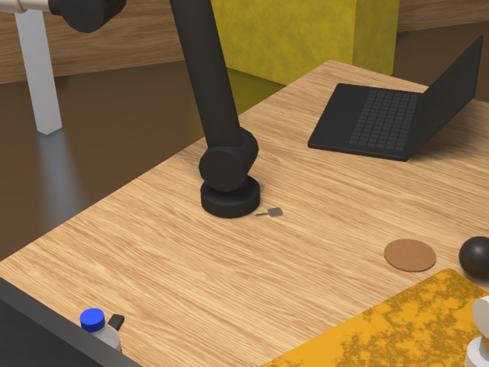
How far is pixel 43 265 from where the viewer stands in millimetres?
1223

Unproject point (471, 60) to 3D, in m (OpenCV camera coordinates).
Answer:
(0.470, -0.255, 1.523)

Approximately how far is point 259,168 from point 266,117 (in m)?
0.218

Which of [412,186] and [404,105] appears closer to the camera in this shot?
[412,186]

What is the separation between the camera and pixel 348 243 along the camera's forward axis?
1.259 metres

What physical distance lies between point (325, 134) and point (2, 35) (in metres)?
2.084

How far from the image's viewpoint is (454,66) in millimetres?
1610

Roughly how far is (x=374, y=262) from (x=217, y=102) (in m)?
0.373

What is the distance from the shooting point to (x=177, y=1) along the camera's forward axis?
1.150 meters

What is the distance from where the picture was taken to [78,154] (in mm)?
2743

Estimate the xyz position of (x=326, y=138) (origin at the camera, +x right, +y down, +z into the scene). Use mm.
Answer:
(172, -94, 1540)

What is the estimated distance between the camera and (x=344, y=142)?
5.004 ft

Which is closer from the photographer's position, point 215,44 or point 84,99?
point 215,44

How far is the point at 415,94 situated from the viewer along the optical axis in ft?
5.601

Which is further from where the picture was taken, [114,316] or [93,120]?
[93,120]

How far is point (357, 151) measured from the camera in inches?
59.00

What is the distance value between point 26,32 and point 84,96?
1.794ft

